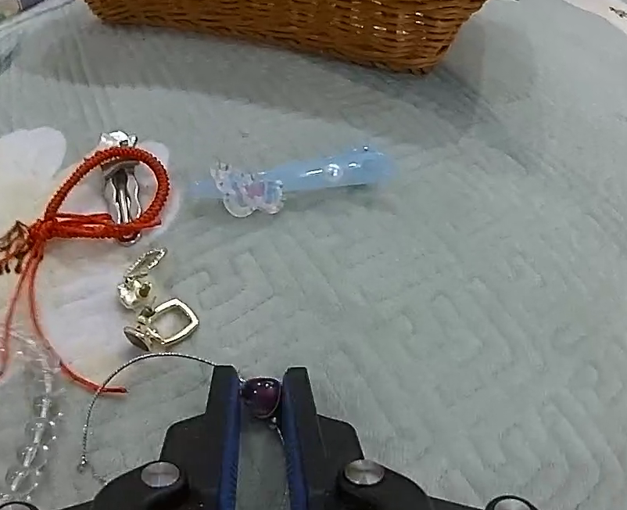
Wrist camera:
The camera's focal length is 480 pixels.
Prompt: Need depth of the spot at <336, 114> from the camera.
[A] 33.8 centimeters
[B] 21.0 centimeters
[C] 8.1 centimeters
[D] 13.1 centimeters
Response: [B] 21.0 centimeters

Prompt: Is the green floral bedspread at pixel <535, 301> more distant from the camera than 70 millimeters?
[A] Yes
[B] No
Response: [A] Yes

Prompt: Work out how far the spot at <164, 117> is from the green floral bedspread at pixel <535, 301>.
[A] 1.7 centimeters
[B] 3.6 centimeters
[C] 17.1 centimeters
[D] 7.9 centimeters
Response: [C] 17.1 centimeters

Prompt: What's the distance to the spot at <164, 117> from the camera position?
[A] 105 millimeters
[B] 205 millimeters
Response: [B] 205 millimeters

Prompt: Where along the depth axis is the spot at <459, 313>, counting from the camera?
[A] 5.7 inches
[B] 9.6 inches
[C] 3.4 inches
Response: [A] 5.7 inches

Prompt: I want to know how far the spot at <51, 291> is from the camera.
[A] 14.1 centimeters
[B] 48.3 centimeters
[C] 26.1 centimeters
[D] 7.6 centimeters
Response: [A] 14.1 centimeters

